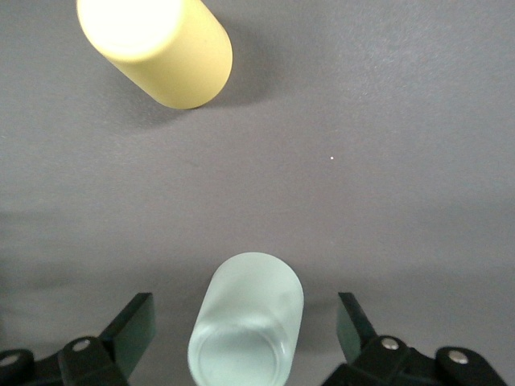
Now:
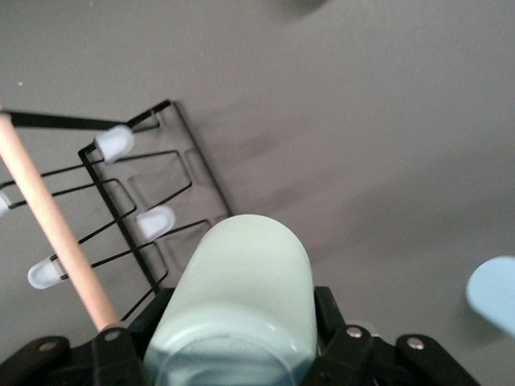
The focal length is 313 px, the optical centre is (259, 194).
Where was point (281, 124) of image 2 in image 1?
[84, 257]
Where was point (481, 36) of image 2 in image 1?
[366, 225]
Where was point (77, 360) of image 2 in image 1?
on the gripper
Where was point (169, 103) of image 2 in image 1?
out of view
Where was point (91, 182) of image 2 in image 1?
out of view
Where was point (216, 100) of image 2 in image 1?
[7, 202]
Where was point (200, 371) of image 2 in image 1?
moved
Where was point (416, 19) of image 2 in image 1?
[286, 177]
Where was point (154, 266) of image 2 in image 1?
out of view
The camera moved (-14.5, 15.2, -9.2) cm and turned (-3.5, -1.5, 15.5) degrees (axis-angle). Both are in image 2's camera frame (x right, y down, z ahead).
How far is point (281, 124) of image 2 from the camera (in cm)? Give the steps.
In image 1: (84, 257)
Lens distortion: small
With the camera's turn undone = (84, 257) rotated by (3.5, 1.5, -15.5) degrees = (117, 279)
Disparity in x = 117 - 281 = -164 px
Pixels from centre = 117 - 259 = -142 px
Depth = (focal length × move right - pixels from centre × move ahead) / disparity = (313 × (-14.5) - (-142) × (-9.2)) / (-164) = (-4538.5 - 1306.4) / (-164) = -5844.9 / (-164) = 35.6 cm
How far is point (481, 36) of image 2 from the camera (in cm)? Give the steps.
In image 1: (366, 225)
Lens distortion: small
With the camera's turn undone = (366, 225) rotated by (3.5, 1.5, -15.5) degrees = (377, 175)
Disparity in y = 175 - 36 = 139 px
Pixels from centre = 175 - 194 = -19 px
Depth = (focal length × move down - pixels from centre × move ahead) / disparity = (313 × 15.2 - (-19) × (-9.2)) / 139 = (4757.6 - 174.8) / 139 = 4582.8 / 139 = 33.0 cm
